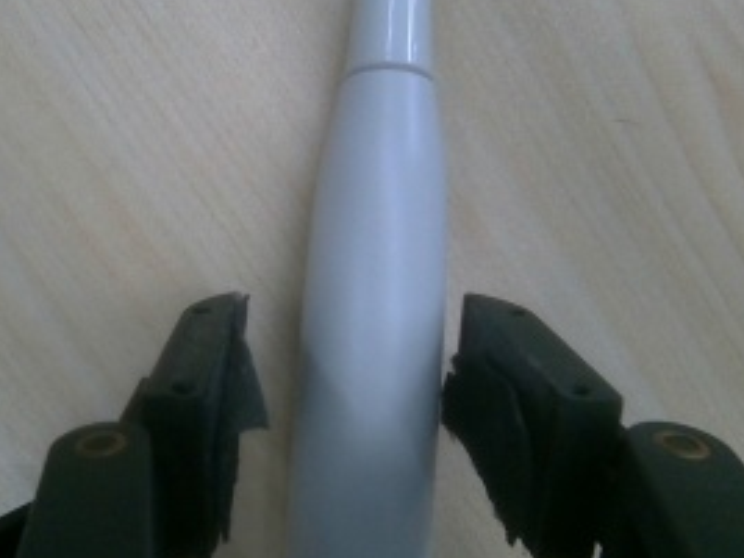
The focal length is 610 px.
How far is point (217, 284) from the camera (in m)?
0.12
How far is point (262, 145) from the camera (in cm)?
11.8
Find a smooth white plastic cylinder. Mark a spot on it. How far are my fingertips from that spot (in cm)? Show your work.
Where the fingertips would meet: at (343, 334), depth ≈ 11.2 cm
Smooth white plastic cylinder: at (373, 320), depth ≈ 8.7 cm
Forward = object depth − fingertip depth = 8.7 − 11.2 = -2.5 cm
Right of the fingertips ≈ 0.2 cm
Down from the fingertips ≈ -0.3 cm
Distance = √(forward² + right² + down²) = √((-2.5)² + 0.2² + (-0.3)²) = 2.5 cm
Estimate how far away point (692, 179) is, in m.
0.13
